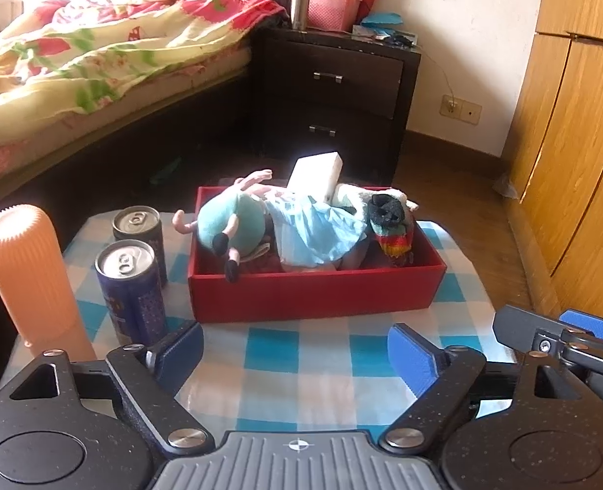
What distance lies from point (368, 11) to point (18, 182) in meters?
1.292

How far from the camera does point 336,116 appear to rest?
114.5 cm

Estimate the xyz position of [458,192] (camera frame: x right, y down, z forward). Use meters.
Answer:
(0.590, -0.198, 1.295)

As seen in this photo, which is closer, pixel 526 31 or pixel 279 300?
pixel 279 300

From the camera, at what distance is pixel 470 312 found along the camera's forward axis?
433mm

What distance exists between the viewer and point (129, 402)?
0.072 meters

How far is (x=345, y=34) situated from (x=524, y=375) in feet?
4.177

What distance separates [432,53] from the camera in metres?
1.255

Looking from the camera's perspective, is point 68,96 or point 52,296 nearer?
point 52,296

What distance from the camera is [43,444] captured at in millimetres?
48

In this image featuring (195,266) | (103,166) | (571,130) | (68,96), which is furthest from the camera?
(571,130)

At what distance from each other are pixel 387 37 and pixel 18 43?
3.614 feet

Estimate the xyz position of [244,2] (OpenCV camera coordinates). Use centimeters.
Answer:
(-19.2, -82.4, 104.7)

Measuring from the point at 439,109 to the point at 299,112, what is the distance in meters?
0.619

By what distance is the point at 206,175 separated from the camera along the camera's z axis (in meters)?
1.187

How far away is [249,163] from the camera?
1.284m

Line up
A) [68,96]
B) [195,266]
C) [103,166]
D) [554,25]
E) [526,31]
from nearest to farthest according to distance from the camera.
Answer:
[195,266], [68,96], [103,166], [554,25], [526,31]

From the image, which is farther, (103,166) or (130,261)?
(103,166)

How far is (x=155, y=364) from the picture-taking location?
0.093 m

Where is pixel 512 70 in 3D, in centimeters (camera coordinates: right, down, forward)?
(83.8, -69.1, 117.0)

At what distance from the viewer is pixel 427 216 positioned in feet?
3.676

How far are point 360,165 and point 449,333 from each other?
0.901m

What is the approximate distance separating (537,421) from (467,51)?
1.518 m
